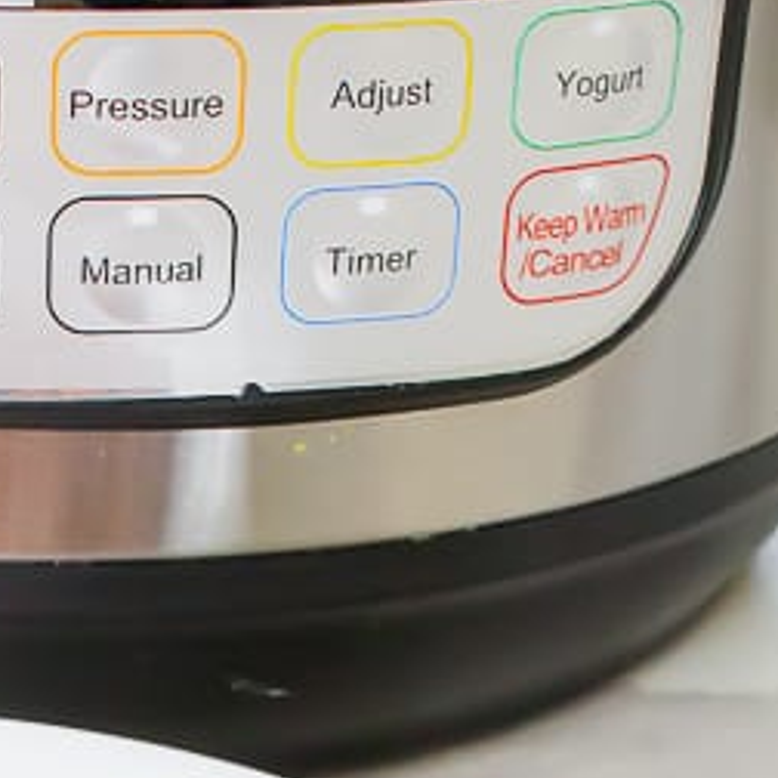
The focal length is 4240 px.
The width of the orange outlined button @ (149, 103) is 0.021 metres.
The depth at the orange outlined button @ (149, 103) is 0.474 metres.
